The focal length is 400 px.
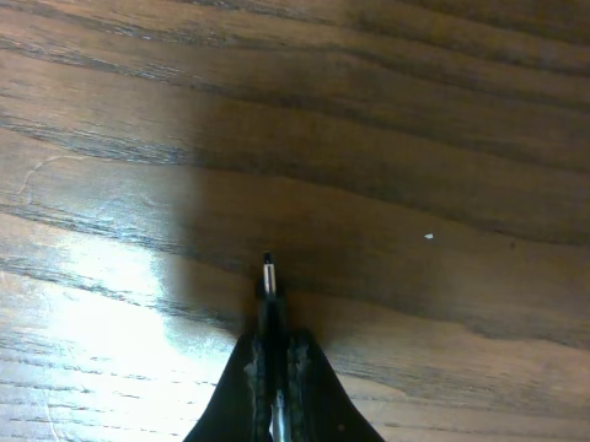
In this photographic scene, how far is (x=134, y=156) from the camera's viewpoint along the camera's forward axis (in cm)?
8.2

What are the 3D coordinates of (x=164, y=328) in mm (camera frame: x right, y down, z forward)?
(-31, 26, 93)

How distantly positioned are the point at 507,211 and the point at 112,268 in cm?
9.0

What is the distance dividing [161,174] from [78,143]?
18 millimetres

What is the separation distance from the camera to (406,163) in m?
0.088

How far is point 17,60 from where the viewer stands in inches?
2.92

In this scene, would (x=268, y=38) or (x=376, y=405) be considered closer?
(x=268, y=38)

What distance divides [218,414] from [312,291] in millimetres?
38

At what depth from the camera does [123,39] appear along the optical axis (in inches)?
2.97

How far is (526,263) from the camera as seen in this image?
0.320 ft

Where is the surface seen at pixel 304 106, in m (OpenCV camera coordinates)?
(0.002, -0.024, 0.083)

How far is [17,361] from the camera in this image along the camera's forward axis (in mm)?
92

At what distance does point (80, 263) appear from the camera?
3.41 inches

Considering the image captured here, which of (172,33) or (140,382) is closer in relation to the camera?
(172,33)

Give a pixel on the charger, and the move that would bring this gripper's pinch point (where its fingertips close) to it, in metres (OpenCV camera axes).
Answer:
(267,275), offset (0.001, -0.022, -0.004)

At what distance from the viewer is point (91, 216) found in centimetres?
8.4
